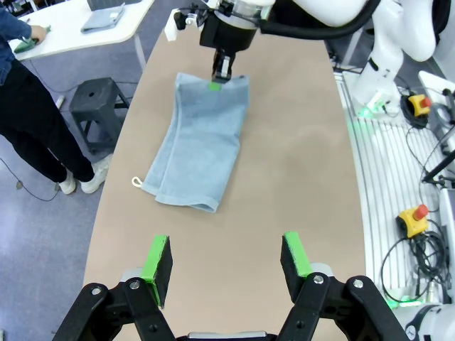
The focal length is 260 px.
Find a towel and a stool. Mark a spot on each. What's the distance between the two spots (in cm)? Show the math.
Towel: at (190, 170), depth ≈ 57.8 cm
Stool: at (94, 102), depth ≈ 130.8 cm
Gap in the image plane ≈ 79.2 cm
Depth gap = 130.8 − 57.8 = 73.0 cm
Distance = √(gap in the image plane² + depth gap²) = √(79.2² + 73.0²) = 107.7 cm
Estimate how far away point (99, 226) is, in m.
0.520
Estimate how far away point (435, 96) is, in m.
0.849
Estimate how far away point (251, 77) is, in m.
0.716
